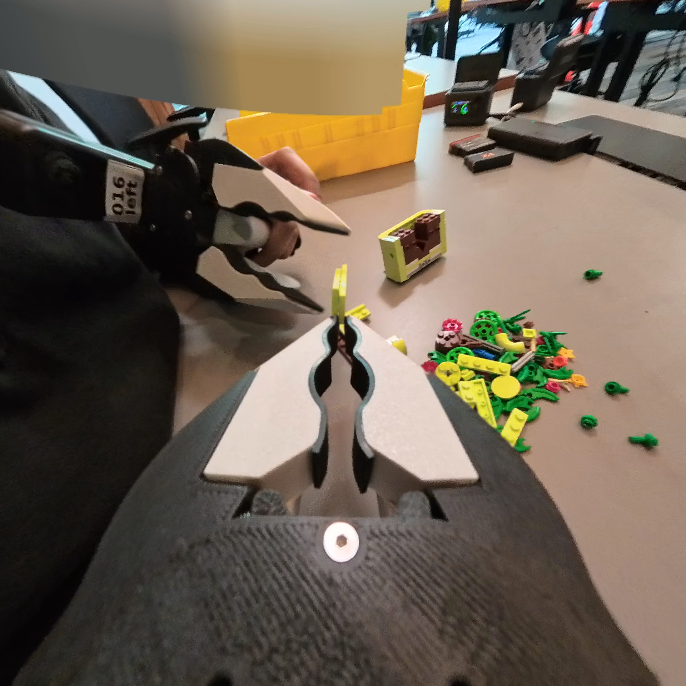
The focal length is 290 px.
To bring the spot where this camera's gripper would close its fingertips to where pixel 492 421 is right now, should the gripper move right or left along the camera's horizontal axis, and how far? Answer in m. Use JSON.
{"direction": "right", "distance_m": 0.089}

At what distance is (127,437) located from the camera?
0.183 m

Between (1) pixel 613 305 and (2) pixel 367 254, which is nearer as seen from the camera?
(1) pixel 613 305

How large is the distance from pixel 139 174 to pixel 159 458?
217 millimetres

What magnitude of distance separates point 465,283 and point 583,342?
0.327 feet

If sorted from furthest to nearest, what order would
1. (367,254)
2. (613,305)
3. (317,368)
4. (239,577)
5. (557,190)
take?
(557,190), (367,254), (613,305), (317,368), (239,577)

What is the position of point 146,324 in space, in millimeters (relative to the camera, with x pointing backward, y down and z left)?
(-241, -15, 164)

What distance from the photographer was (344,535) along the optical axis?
0.052 metres

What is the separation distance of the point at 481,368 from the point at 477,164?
0.349 metres

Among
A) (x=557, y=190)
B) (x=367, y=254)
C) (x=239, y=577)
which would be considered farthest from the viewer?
(x=557, y=190)

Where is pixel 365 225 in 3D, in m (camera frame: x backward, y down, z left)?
(-0.361, -0.148, -0.028)

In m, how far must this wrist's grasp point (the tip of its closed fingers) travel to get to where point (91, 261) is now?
0.196

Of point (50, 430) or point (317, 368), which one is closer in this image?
point (317, 368)

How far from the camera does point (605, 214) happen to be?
11.77 inches

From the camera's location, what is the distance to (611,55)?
5.459 feet

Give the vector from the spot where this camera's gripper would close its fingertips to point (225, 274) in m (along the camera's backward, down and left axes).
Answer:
(-0.048, -0.033, 0.082)

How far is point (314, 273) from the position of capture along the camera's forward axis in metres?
0.311

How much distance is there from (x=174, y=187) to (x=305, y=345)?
178 millimetres

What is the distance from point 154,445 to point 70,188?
16.0cm

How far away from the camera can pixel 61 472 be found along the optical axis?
0.150m

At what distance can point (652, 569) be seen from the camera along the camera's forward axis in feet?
0.413

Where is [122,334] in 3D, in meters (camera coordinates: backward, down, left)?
(-0.217, -0.006, 0.166)

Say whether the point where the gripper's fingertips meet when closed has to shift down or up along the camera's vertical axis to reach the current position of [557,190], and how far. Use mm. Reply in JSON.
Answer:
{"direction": "up", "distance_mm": 167}

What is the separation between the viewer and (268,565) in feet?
0.154

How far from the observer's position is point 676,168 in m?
0.337

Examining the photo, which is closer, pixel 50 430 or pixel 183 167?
pixel 50 430

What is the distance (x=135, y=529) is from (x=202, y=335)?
0.239m
